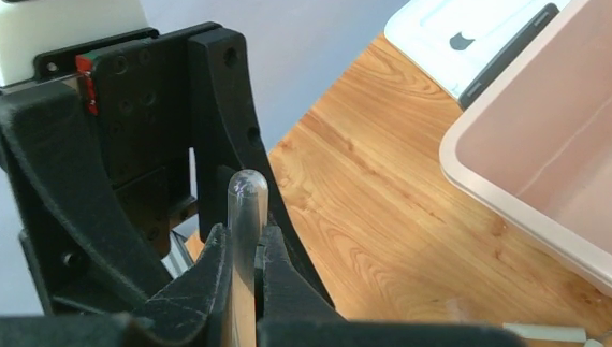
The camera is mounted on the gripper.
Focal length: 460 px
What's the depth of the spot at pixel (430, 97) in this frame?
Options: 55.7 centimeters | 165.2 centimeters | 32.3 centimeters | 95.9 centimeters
55.7 centimeters
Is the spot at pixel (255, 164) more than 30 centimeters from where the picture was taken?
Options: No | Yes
No
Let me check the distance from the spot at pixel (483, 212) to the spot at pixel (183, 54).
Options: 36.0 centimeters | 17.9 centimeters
36.0 centimeters
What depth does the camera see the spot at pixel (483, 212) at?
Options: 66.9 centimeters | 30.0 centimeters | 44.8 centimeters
44.8 centimeters
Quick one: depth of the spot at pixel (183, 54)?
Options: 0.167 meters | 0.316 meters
0.167 meters
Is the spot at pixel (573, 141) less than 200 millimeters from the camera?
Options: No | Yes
No
